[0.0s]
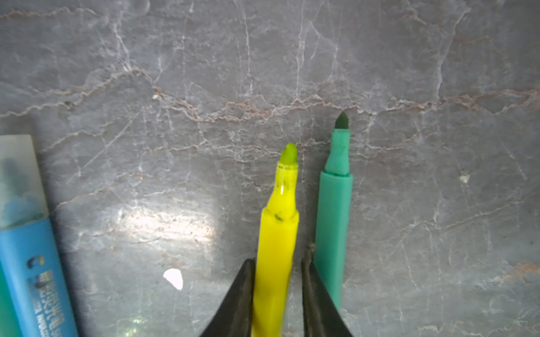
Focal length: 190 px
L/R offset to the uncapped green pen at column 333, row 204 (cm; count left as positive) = -2.7
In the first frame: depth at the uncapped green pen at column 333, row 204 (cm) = 8.7
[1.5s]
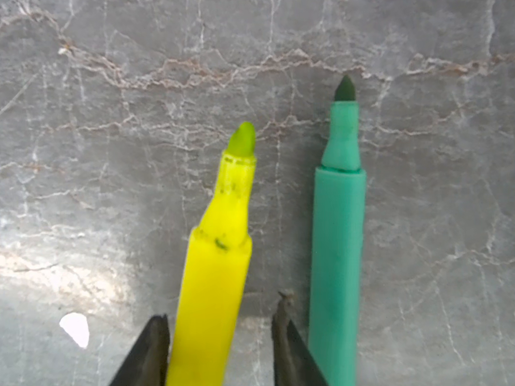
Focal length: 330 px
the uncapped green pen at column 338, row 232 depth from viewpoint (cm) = 9.7
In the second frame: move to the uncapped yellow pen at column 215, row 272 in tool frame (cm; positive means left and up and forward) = -0.1, 3.0, -0.6
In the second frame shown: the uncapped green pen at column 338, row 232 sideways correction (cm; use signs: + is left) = -3.7
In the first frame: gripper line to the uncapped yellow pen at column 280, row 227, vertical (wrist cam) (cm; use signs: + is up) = 3.2
